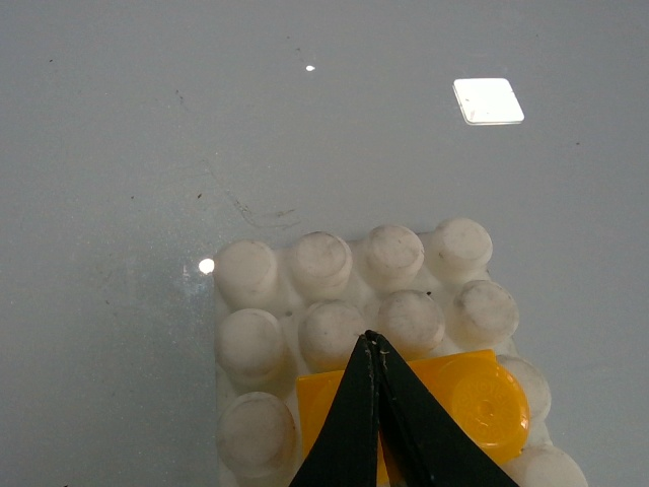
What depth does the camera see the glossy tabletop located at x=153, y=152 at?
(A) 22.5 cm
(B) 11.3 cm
A
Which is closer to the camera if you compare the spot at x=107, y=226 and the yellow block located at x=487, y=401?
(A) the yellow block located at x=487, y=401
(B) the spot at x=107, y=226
A
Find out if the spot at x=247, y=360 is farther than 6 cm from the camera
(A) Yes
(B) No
A
